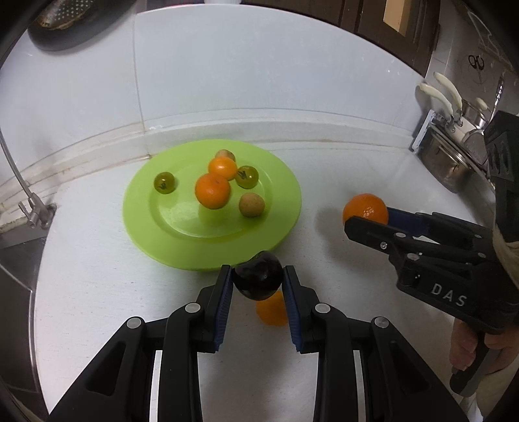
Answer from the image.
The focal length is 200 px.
Query: Pushing it away from the image centre, which direction does the green plate at (162, 224) go: left or right?
Result: Left
Query: Would a gripper starting at the left edge of the image have less or more risk of hitting the green plate at (162, 224) than one at the right edge?
Result: More
